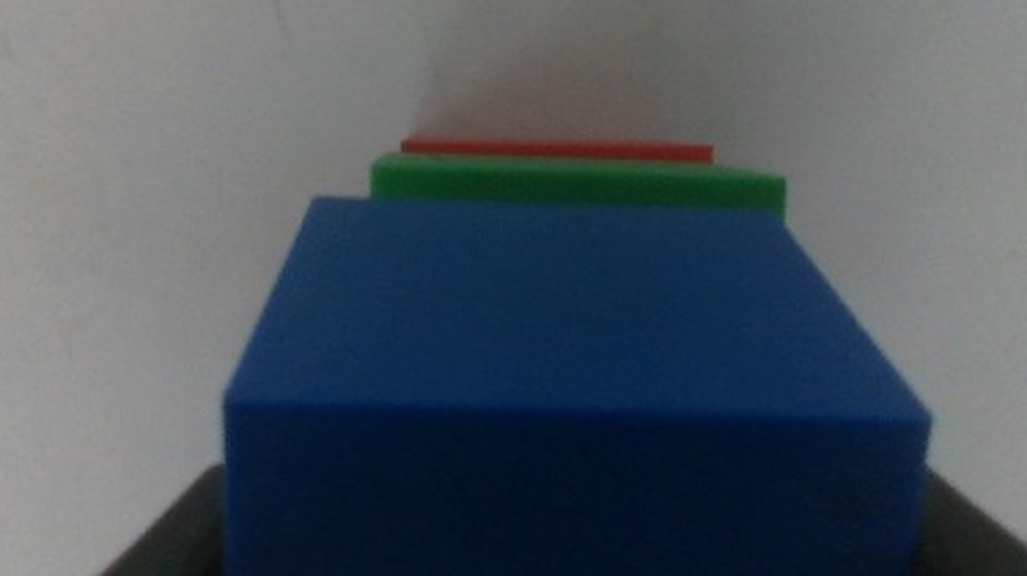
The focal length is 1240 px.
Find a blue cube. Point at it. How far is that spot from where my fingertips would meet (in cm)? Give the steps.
Where the fingertips would meet: pixel (551, 546), depth ≈ 11.9 cm
Blue cube: pixel (575, 415), depth ≈ 10.5 cm
Forward = object depth - fingertip depth = 10.5 - 11.9 = -1.4 cm
Right of the fingertips ≈ 0.2 cm
Down from the fingertips ≈ -1.5 cm
Distance = √(forward² + right² + down²) = √((-1.4)² + 0.2² + (-1.5)²) = 2.1 cm
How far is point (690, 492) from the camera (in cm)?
10.6
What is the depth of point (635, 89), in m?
0.240
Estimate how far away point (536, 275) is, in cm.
14.1
